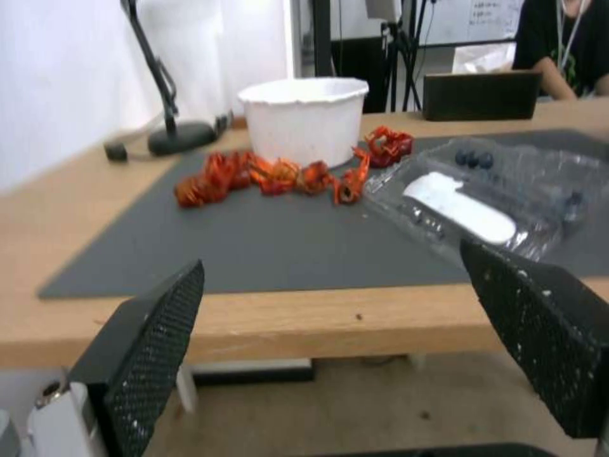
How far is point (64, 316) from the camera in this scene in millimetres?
274

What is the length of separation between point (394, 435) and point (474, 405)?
30.9cm

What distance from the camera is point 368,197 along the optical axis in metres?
0.402

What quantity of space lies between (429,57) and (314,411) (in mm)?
2307

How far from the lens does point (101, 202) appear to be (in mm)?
471

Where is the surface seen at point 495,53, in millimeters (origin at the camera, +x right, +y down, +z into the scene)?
(432, -302, 693)

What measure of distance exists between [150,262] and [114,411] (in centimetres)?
28.9

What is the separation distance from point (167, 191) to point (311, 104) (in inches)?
9.61

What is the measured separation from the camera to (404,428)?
3.352 ft

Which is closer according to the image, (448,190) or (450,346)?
(450,346)

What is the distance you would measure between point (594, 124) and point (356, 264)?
2.105ft

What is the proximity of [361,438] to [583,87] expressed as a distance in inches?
73.36

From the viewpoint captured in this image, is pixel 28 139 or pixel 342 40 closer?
pixel 28 139

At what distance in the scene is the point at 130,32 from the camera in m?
0.762

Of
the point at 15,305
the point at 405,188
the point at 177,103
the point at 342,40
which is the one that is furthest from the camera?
the point at 342,40

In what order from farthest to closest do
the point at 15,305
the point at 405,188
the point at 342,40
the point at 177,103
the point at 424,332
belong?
1. the point at 342,40
2. the point at 177,103
3. the point at 405,188
4. the point at 15,305
5. the point at 424,332

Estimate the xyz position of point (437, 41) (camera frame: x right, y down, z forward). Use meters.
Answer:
(1.016, -1.086, 2.341)

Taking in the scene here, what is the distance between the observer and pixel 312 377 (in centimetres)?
118.3

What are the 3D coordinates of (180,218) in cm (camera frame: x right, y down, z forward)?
(-16.1, -1.4, 40.6)

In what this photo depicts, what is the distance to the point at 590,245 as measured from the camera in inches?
11.66

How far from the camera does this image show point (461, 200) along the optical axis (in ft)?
1.072

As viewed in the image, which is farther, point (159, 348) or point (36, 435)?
point (159, 348)

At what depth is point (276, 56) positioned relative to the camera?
736 millimetres
